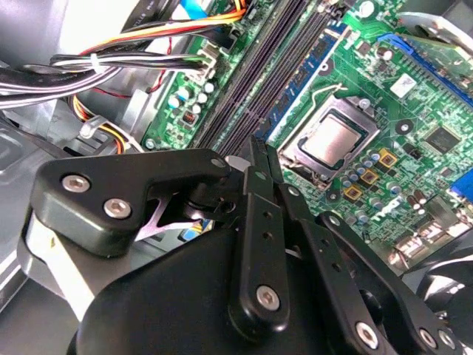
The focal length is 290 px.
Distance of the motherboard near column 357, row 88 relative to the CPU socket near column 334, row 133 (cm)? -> 3.4
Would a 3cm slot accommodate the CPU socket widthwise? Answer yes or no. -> no
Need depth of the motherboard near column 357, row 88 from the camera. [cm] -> 19.9
